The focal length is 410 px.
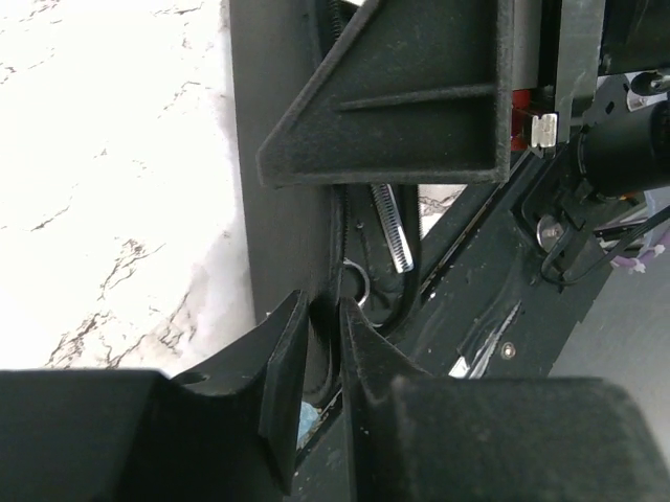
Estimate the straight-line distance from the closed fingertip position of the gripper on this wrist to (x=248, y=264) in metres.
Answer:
0.09

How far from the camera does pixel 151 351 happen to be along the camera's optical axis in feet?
0.65

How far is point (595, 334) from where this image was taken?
338mm

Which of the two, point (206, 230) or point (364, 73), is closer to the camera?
point (364, 73)

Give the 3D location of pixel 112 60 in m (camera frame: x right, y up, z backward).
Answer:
(-0.111, 0.097, -0.200)

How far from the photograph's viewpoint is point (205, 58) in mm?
220

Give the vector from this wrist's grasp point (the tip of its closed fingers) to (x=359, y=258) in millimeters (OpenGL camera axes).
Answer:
(19, 17, -94)

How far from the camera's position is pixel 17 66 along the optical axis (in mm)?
184

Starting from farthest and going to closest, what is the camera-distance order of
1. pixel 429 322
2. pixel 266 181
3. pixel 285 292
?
pixel 429 322 → pixel 285 292 → pixel 266 181

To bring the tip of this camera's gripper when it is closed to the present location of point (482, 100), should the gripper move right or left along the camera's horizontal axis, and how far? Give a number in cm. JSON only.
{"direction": "right", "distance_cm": 4.4}

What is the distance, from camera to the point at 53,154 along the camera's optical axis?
0.614ft

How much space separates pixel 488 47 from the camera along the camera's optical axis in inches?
4.05

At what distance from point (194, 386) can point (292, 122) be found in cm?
9.0

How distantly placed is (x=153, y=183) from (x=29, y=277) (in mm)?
68

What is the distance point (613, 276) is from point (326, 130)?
13.30 inches

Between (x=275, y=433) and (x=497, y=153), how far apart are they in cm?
8.7

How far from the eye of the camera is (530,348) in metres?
0.30

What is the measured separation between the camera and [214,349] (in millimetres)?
212

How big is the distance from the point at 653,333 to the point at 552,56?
36.6 centimetres

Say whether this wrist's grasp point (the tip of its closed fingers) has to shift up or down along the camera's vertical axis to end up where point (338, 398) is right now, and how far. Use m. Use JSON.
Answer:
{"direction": "down", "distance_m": 0.068}

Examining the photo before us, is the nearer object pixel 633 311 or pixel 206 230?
pixel 206 230

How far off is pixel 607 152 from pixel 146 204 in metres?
0.33

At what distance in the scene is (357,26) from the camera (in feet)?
0.37

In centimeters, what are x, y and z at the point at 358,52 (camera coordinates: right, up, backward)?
(0.6, 5.9, -11.8)

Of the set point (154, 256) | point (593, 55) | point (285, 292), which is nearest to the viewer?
point (593, 55)

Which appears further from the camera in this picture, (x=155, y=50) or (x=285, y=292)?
(x=155, y=50)

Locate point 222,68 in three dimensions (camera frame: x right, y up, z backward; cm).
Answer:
(-6.3, 10.3, -22.3)
